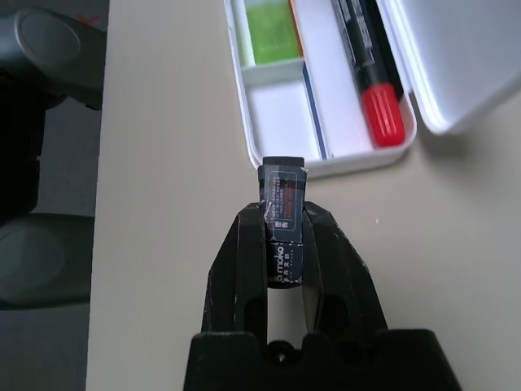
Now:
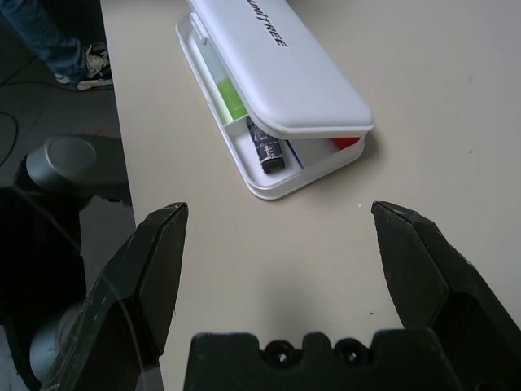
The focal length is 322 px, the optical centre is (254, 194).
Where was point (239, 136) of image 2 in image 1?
[258, 87]
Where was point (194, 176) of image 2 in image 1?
[187, 121]
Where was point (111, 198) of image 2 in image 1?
[88, 104]
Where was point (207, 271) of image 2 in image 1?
[172, 246]
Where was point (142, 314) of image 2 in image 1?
on the gripper
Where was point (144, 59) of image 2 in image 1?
out of view
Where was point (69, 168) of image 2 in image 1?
[43, 55]
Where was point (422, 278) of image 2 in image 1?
on the gripper
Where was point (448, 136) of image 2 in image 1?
[509, 169]
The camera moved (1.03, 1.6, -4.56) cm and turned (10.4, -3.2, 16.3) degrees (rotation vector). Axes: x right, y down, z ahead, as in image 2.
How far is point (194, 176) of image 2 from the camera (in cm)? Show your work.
Match in image 1: (187, 121)
Lens distortion: small
Corrected for the turn = (187, 121) rotated by (-10.4, 3.2, -16.3) degrees = (197, 199)
Disparity in y = 199 - 176 = 23 px
Pixels from centre = 199 - 194 = 5 px
Depth = (focal length * move down - pixels from centre * move ahead) / disparity = (322 * 1.6 - 5 * (-4.56)) / 23 = (515.2 - (-22.8)) / 23 = 538 / 23 = 23.4 cm
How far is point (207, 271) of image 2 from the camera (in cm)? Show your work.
Match in image 1: (172, 246)
Lens distortion: small
Corrected for the turn = (172, 246) rotated by (-10.4, 3.2, -16.3) degrees = (214, 326)
Disparity in y = 326 - 271 = 55 px
Pixels from centre = 326 - 194 = 132 px
Depth = (focal length * move down - pixels from centre * move ahead) / disparity = (322 * 1.6 - 132 * (-4.56)) / 55 = (515.2 - (-601.92)) / 55 = 1117.12 / 55 = 20.3 cm
